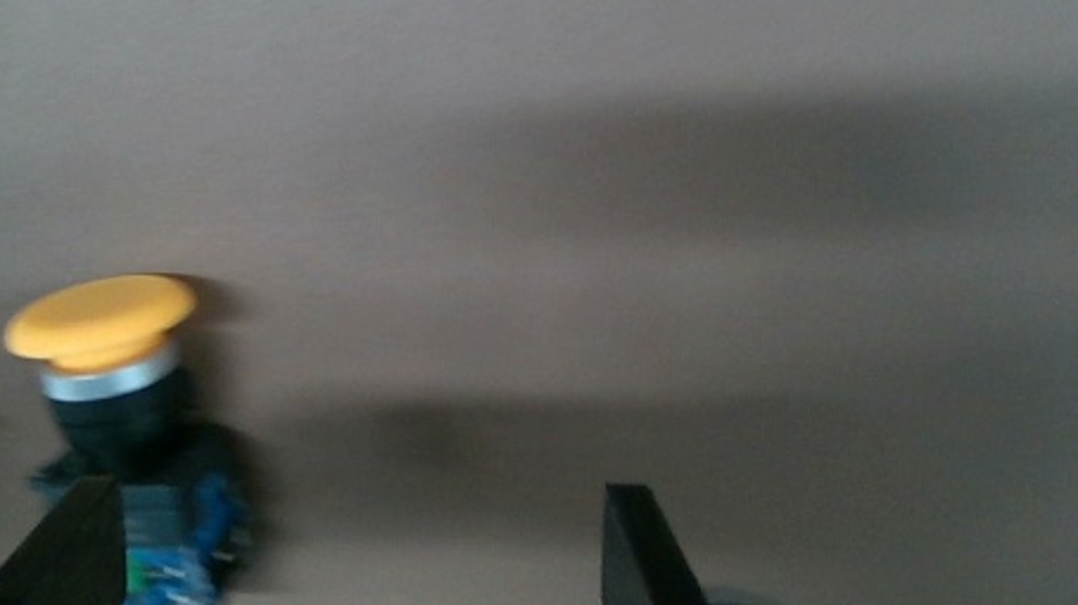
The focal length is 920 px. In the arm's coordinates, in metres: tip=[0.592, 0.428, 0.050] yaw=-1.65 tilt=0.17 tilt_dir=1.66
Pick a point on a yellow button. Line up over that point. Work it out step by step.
Yellow button: at (89, 328)
Going straight down, the gripper lands at: (420, 400)
Gap right in the image ≈ -0.066 m
Gap up in the image ≈ 0.024 m
Image right, in the arm's axes = (cos(yaw), sin(yaw)) = (cos(-1.65), sin(-1.65)) = (-0.079, -0.997)
Image up, in the arm's axes = (-sin(yaw), cos(yaw)) = (0.997, -0.079)
Move = gap right * image right + gap up * image up = -0.066 * (-0.079, -0.997) + 0.024 * (0.997, -0.079) = (0.029, 0.064) m
New position = tip + move = (0.592, 0.428) + (0.029, 0.064) = (0.621, 0.492) m
Distance to move = sqrt(0.029^2 + 0.064^2) = 0.070 m
Lined up to begin with (within 0.02 m)? 0.070 >= 0.02, so no
